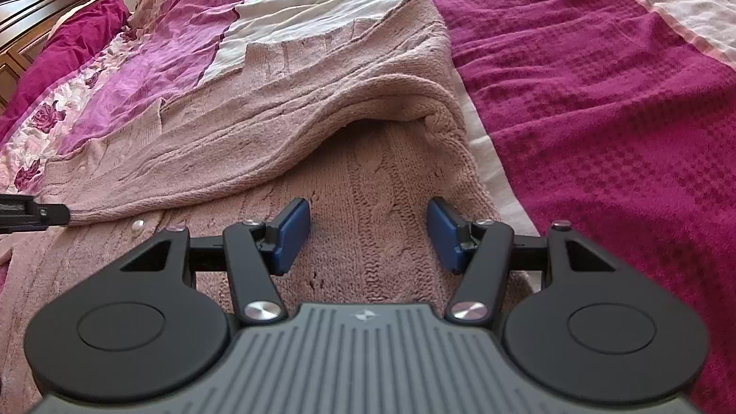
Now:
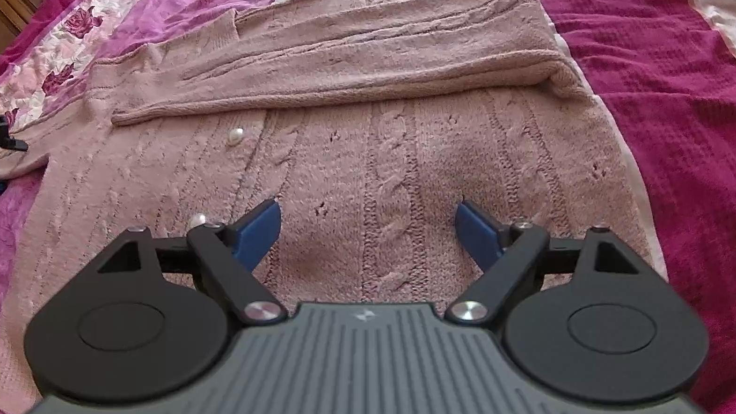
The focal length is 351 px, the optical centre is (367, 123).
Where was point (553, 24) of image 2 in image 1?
[451, 57]
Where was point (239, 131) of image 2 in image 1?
[140, 224]
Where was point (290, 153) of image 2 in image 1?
hidden
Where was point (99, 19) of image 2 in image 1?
[63, 113]
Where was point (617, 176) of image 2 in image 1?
hidden
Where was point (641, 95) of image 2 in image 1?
[547, 121]
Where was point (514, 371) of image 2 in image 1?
on the gripper
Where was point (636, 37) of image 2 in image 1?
[551, 47]
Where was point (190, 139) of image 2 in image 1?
[110, 232]
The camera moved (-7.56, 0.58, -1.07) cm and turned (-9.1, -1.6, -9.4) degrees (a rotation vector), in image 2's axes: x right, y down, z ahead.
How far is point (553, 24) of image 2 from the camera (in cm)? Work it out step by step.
Match in image 1: (451, 57)
Lens distortion: too large to triangulate
Depth by eye ≈ 25.6 cm
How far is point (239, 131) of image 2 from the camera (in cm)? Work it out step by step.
Match in image 1: (140, 224)
Lens distortion: too large to triangulate
Depth by eye ≈ 22.0 cm
